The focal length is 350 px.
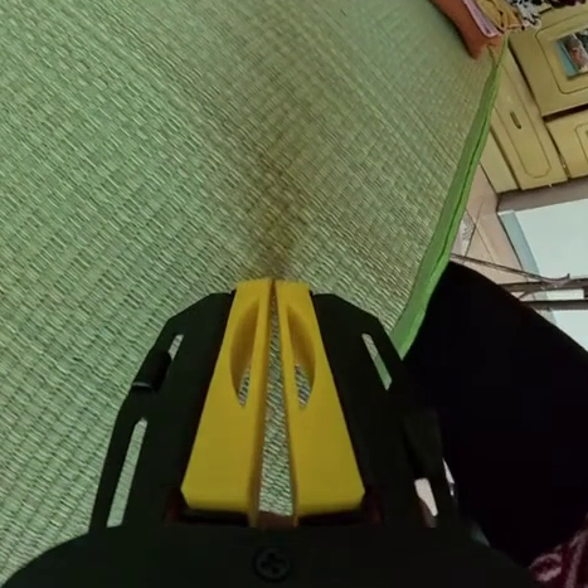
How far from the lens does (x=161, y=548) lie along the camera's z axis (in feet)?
0.154

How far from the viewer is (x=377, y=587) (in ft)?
0.142

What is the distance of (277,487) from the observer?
17.0cm

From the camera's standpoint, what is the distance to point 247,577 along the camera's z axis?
4.4cm

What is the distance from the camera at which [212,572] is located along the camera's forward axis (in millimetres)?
45
